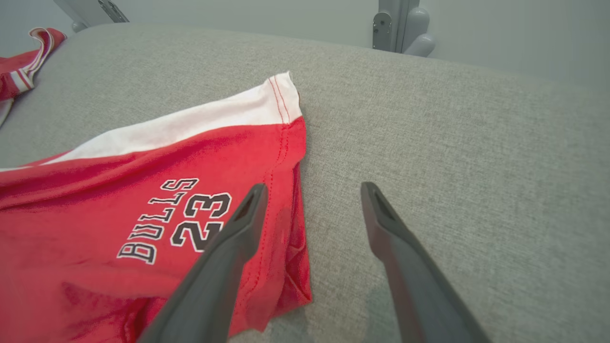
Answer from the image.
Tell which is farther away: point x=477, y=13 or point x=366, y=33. Point x=366, y=33
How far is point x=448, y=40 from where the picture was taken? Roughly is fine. Approx. 41 centimetres
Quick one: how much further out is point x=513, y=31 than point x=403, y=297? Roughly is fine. Approx. 28 centimetres
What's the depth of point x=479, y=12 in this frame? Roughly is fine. Approx. 35 centimetres
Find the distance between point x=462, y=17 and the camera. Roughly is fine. Approx. 37 centimetres
